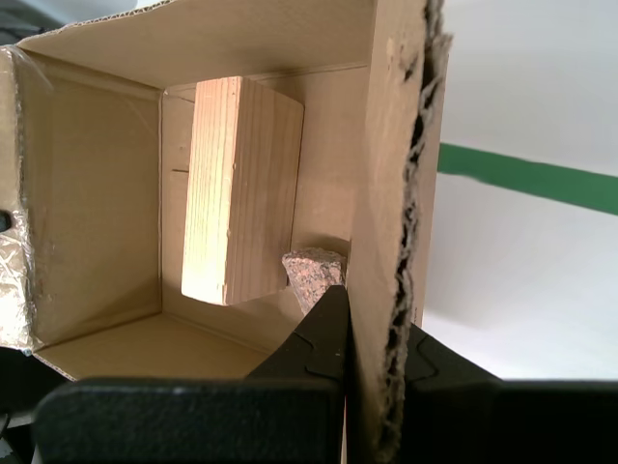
Depth of the spot at pixel x=326, y=326 from the viewer? Tell me briefly. About 7.8 cm from the camera.
The spot at pixel x=346, y=321 vs the spot at pixel x=128, y=43: is the first one nearer the camera? True or false? True
For this image, determine the depth of the spot at pixel x=334, y=344. Tell me briefly. Depth: 7.0 cm.
i need the depth for the spot at pixel x=153, y=438
Tell me briefly. The camera is 3.7 cm from the spot at pixel x=153, y=438.
